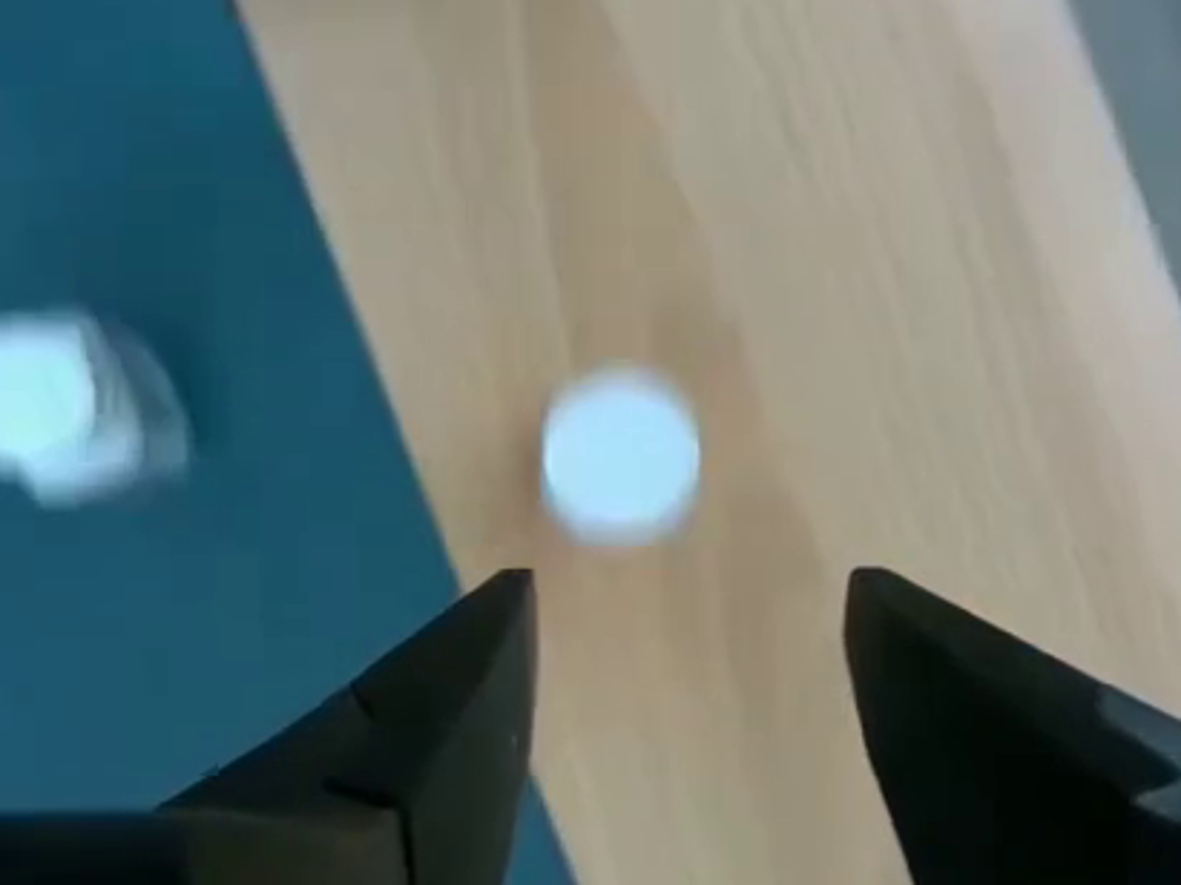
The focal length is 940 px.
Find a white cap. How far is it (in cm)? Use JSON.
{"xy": [622, 458], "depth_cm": 21.0}
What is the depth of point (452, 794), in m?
0.068
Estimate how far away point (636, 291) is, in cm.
21.5
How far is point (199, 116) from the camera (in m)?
0.342
